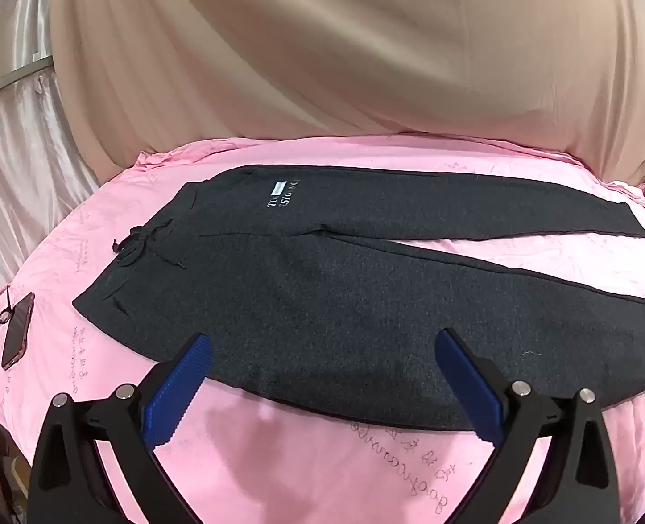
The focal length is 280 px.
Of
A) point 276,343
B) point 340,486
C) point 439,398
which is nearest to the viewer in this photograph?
point 340,486

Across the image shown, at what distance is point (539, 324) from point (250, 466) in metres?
0.283

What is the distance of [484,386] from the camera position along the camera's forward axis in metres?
0.071

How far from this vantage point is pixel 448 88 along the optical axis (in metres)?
0.344

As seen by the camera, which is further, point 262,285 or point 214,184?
point 214,184

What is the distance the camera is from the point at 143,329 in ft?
0.751

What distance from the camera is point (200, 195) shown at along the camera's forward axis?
0.423 m

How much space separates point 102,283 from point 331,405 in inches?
13.25

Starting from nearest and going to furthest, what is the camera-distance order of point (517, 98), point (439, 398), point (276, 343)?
1. point (439, 398)
2. point (276, 343)
3. point (517, 98)

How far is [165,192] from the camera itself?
19.30 inches

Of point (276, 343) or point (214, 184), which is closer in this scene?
point (276, 343)

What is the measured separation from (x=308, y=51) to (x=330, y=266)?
13.64 inches

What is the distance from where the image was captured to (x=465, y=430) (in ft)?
0.502

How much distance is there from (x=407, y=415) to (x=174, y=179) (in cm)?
61.6

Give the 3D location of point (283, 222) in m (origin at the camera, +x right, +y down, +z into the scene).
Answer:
(-0.050, -0.050, 0.338)

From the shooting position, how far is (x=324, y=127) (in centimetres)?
49.4

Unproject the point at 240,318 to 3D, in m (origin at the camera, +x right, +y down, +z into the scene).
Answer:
(-0.076, 0.052, 0.241)

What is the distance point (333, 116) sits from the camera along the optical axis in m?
0.471

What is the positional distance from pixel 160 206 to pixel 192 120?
9.35 inches

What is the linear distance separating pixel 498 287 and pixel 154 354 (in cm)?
34.7

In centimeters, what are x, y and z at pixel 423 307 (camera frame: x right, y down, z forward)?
(9.1, 4.2, 23.4)

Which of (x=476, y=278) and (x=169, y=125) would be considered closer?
(x=476, y=278)

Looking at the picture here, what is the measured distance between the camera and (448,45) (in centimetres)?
28.1
